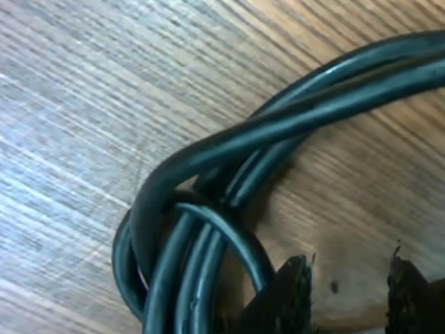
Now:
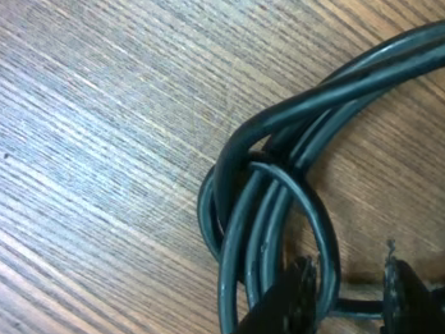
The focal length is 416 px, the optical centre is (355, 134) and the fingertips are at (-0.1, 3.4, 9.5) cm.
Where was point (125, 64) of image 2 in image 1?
[6, 92]
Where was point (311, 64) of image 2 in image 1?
[235, 88]
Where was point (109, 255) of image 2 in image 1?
out of view
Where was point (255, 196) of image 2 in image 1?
[184, 243]
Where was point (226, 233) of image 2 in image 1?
[151, 288]
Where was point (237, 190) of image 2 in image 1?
[161, 236]
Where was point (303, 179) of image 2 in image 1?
[239, 221]
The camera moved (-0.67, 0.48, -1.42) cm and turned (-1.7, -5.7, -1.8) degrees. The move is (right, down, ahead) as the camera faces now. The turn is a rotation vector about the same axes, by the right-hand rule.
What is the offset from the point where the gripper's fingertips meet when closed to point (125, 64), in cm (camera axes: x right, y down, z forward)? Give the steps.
Same point in image 1: (6, 92)
Lens distortion: small
With the camera's turn undone = (6, 92) rotated by (1.7, 5.7, 1.8) degrees = (72, 73)
Disparity in x = 72 − 125 = -53 px
Pixels from centre = 72 − 355 = -283 px
Depth = (focal length × move right − pixels from centre × move ahead) ÷ disparity = (416 × (-0.67) − (-283) × (-1.42)) ÷ (-53) = (-278.72 − 401.86) ÷ (-53) = -680.58 ÷ (-53) = 12.8 cm
Right of the camera = (x − centre x) × depth ÷ focal length = (125 − 355) × 12.8 ÷ 416 = -7.1 cm
Down from the camera = (y − centre y) × depth ÷ focal length = (64 − 134) × 12.8 ÷ 416 = -2.2 cm
Offset = (right, down, depth) − fingertips = (-7.1, -2.2, 12.8) − (-0.1, 3.4, 9.5) = (-7.0, -5.6, 3.3) cm
Between the fingers? no
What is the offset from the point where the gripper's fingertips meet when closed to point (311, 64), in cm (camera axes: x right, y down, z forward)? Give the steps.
Same point in image 1: (235, 88)
Lens distortion: small
With the camera's turn undone = (235, 88) rotated by (1.7, 5.7, 1.8) degrees = (280, 74)
Disparity in x = 280 − 311 = -31 px
Pixels from centre = 280 − 355 = -75 px
Depth = (focal length × move right − pixels from centre × move ahead) ÷ disparity = (416 × (-0.67) − (-75) × (-1.42)) ÷ (-31) = (-278.72 − 106.5) ÷ (-31) = -385.22 ÷ (-31) = 12.4 cm
Right of the camera = (x − centre x) × depth ÷ focal length = (311 − 355) × 12.4 ÷ 416 = -1.3 cm
Down from the camera = (y − centre y) × depth ÷ focal length = (64 − 134) × 12.4 ÷ 416 = -2.1 cm
Offset = (right, down, depth) − fingertips = (-1.3, -2.1, 12.4) − (-0.1, 3.4, 9.5) = (-1.2, -5.5, 2.9) cm
Between the fingers? no
